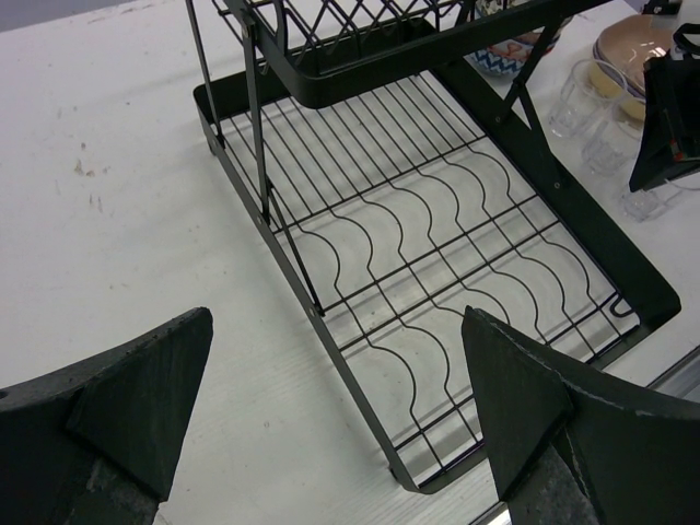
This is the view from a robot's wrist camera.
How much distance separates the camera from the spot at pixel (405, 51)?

20.1 centimeters.

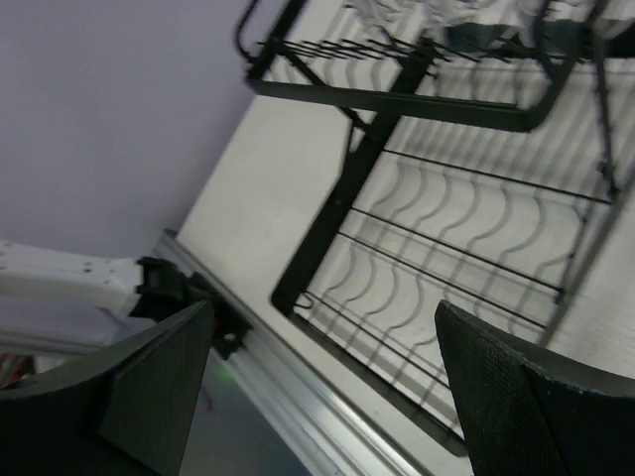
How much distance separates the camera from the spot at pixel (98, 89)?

68.2 centimeters.

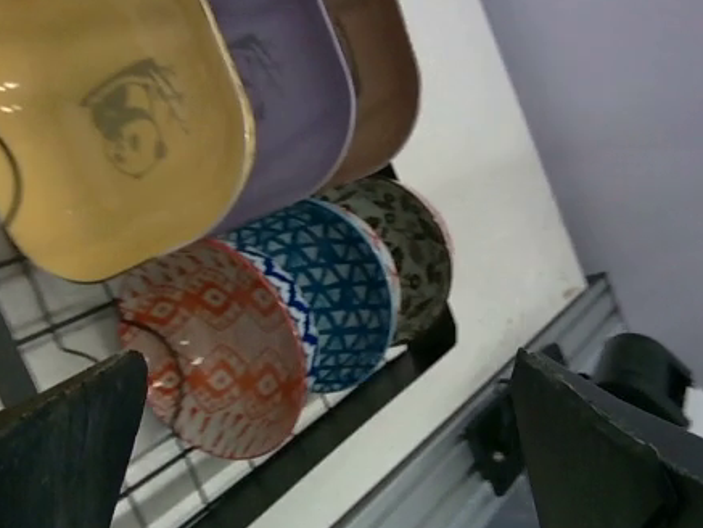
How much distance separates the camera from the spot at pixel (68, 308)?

33.1 centimeters.

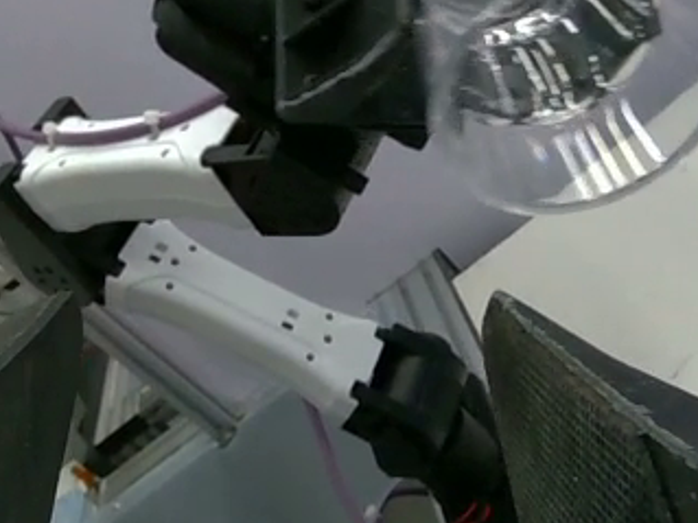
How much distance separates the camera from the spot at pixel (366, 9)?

22.1 centimeters.

